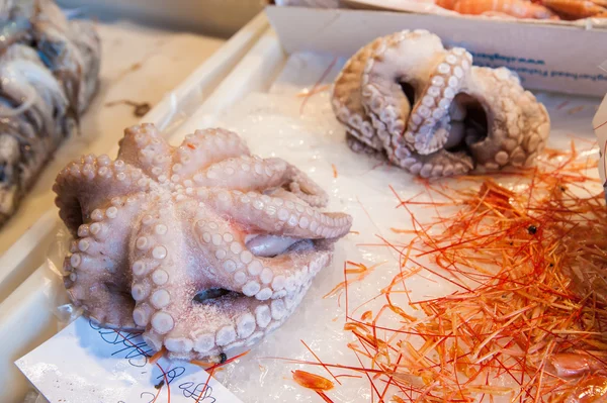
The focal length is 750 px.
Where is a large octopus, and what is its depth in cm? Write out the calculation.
Location: (193, 239)
Edge pixels: (68, 227), (331, 252)
Apparent size = sqrt((331 - 68)^2 + (252 - 227)^2) = 264 px
Physical size: about 18.0 cm
Depth = focal length * physical size / apparent size = 750 * 18.0 / 264 = 51.1 cm
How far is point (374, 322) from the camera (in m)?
0.55
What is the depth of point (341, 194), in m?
0.66
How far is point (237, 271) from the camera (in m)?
0.49
